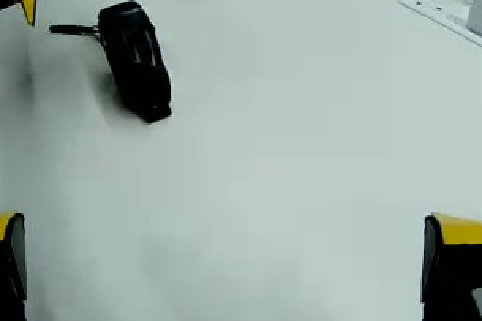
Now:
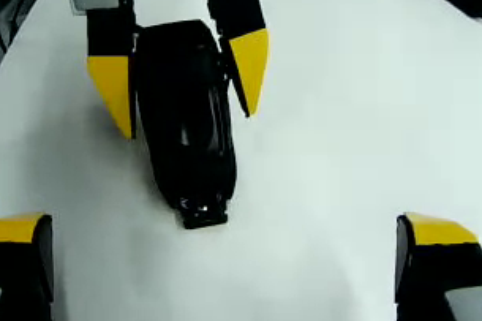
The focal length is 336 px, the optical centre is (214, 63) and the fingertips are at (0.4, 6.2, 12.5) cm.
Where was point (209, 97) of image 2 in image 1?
[146, 34]
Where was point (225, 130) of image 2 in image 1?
[156, 59]
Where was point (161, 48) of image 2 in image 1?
[112, 15]
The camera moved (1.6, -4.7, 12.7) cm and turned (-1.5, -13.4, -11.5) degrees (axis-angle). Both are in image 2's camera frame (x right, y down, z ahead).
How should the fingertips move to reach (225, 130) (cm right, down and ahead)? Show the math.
Same point in image 1: (156, 59)
Lens distortion: small
Corrected for the turn = (156, 59) rotated by (1.5, 13.4, 11.5) degrees = (237, 47)
Shift in y = 47 - 130 = -83 px
Pixels from centre = 47 - 63 = -16 px
Depth = (focal length · move down - pixels from centre · move ahead) / shift = (336 · (-4.7) - (-16) · 12.7) / (-83) = (-1579.2 - (-203.2)) / (-83) = -1376 / (-83) = 16.6 cm
Right of the camera = (x - centre x) · depth / focal length = (225 - 214) · 16.6 / 336 = 0.5 cm
Down from the camera = (y - centre y) · depth / focal length = (130 - 63) · 16.6 / 336 = 3.3 cm
Offset = (right, down, depth) - fingertips = (0.5, 3.3, 16.6) - (0.4, 6.2, 12.5) = (0.1, -2.9, 4.1) cm
If I closed now, would that point be between the fingertips? no
